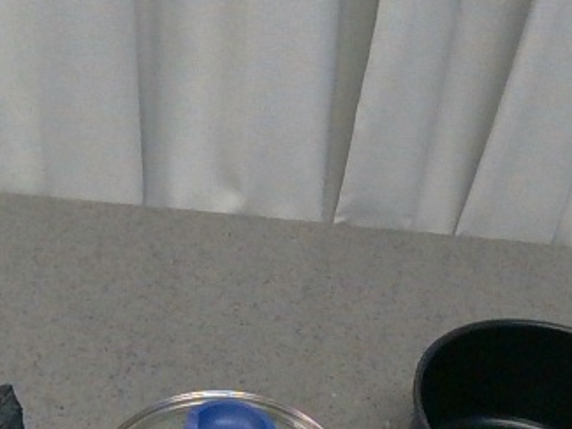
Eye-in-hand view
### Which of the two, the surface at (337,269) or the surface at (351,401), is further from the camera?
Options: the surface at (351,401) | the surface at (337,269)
the surface at (337,269)

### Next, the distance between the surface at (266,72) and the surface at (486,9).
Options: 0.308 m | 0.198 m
0.198 m

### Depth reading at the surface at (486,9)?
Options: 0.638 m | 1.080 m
0.638 m

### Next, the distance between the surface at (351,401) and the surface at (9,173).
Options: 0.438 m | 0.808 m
0.438 m

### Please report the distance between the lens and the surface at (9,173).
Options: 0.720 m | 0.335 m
0.720 m

